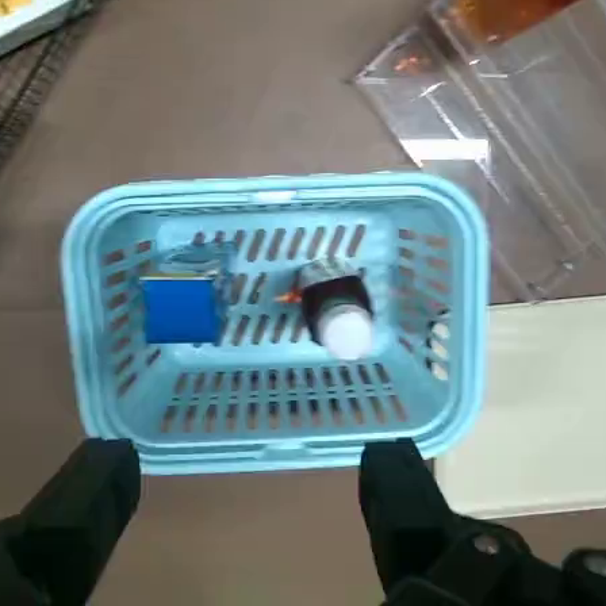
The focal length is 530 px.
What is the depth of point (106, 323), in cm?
42.7
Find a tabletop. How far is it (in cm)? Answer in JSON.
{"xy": [241, 532], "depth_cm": 63.7}
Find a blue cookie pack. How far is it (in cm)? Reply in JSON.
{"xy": [181, 309], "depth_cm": 40.2}
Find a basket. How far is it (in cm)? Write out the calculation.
Position in the image: (280, 461)
Edge pixels: (67, 332), (486, 315)
Apparent size = √((486 − 67)² + (332 − 315)²) = 419 px
Actual size ≈ 32.3 cm
Depth = focal length × actual size / apparent size = 530 × 32.3 / 419 = 40.9 cm
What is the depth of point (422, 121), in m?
0.550
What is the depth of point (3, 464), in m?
0.614
